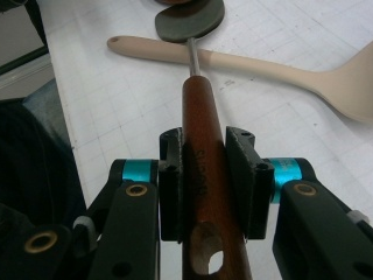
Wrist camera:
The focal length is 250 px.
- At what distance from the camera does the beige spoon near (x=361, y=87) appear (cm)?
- 19.7 centimetres from the camera.
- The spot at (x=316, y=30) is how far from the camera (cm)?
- The spot at (x=316, y=30) sits about 25.3 centimetres away.
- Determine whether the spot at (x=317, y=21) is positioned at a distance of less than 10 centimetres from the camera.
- no
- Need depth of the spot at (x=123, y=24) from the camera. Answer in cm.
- Roughly 31.4 centimetres.
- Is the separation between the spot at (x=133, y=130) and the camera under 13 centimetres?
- no
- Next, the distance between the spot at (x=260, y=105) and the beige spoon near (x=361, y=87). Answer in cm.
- roughly 7.5 centimetres
